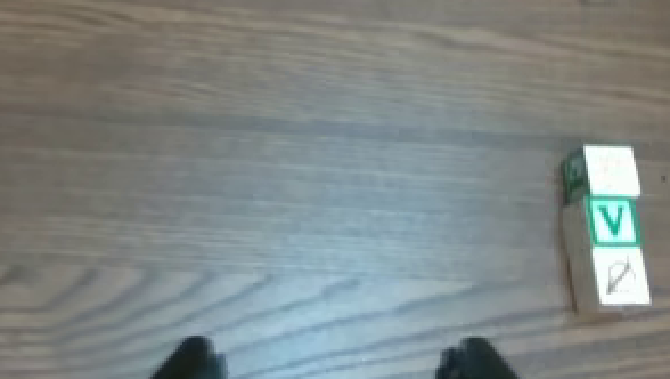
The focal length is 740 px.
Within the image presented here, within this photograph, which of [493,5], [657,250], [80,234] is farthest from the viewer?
[493,5]

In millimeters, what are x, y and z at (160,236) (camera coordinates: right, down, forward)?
(-93, 24, 400)

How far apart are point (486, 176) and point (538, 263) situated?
0.058m

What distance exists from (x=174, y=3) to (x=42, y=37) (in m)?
0.079

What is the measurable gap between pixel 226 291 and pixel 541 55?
24.8 centimetres

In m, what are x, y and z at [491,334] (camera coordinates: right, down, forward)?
(0.085, 0.078, 0.415)

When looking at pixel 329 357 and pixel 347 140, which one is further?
pixel 347 140

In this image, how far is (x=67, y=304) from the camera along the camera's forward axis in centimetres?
38.2

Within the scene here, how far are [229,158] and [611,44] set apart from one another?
0.871ft

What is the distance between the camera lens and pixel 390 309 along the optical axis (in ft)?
1.346

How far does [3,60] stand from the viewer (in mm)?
413

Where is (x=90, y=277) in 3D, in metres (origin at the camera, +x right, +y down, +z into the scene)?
(-0.127, 0.045, 0.388)

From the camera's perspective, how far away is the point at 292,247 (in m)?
0.411

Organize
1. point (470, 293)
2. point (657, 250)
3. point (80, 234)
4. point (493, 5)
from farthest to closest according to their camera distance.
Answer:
1. point (493, 5)
2. point (657, 250)
3. point (470, 293)
4. point (80, 234)

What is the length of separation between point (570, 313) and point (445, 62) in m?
0.166

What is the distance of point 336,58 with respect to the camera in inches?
17.66

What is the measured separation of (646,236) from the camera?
1.472ft

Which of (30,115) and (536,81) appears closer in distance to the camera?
(30,115)

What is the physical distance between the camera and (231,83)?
433 mm

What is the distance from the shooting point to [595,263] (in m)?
0.407

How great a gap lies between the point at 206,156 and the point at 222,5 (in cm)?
9.8

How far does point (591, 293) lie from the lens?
41.2 cm

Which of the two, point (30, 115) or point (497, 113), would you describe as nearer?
point (30, 115)
